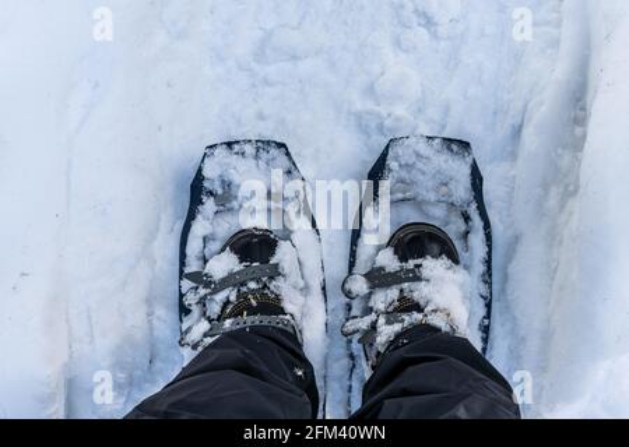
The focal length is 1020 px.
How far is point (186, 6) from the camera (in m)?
1.496
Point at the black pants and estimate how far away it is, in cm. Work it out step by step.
Pixel: (295, 396)
Edges: (127, 415), (505, 382)
Size in the image = sqrt((505 - 127)**2 + (415 - 382)**2) = 379 px
True size ~ 44.3 cm
Depth = focal length * true size / size in the image = 1020 * 44.3 / 379 = 119.2 cm
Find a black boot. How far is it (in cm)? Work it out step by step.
Pixel: (408, 273)
Edges: (365, 354), (434, 225)
Size in the image = sqrt((434 - 365)**2 + (354 - 225)**2) = 146 px
True size ~ 20.5 cm
Depth = focal length * true size / size in the image = 1020 * 20.5 / 146 = 143.2 cm
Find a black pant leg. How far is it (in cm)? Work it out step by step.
Pixel: (241, 380)
Edges: (126, 416), (311, 368)
Size in the image = sqrt((311 - 126)**2 + (416 - 368)**2) = 191 px
True size ~ 22.5 cm
Depth = focal length * true size / size in the image = 1020 * 22.5 / 191 = 120.2 cm
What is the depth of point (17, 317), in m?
1.377
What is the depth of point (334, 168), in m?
1.492
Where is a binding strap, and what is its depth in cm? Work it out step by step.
Pixel: (234, 327)
Edges: (182, 335), (294, 320)
Size in the image = sqrt((294 - 182)**2 + (335 - 320)**2) = 113 px
True size ~ 15.1 cm
Depth = focal length * true size / size in the image = 1020 * 15.1 / 113 = 136.3 cm
